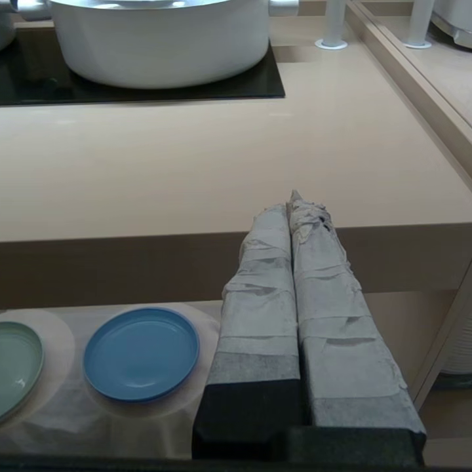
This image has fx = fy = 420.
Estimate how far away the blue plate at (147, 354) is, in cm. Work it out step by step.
True size ≈ 19.1 cm
Endpoints: (84, 354), (198, 354)
Size in pixels = 198 − 84 = 114 px
Distance from the camera = focal length × true size / size in pixels = 420 × 19.1 / 114 = 70.4 cm
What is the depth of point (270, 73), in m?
0.618
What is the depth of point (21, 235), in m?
0.359
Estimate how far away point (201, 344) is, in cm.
74.3
